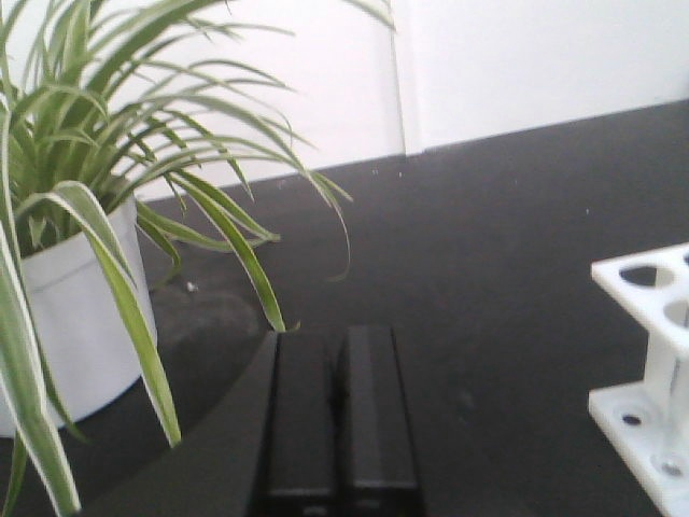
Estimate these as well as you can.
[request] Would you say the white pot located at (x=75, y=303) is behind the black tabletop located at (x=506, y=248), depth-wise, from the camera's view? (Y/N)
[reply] N.
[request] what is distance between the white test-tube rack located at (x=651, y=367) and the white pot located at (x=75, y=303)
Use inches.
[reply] The distance is about 13.4 inches.
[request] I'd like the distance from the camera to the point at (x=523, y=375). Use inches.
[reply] About 13.4 inches.
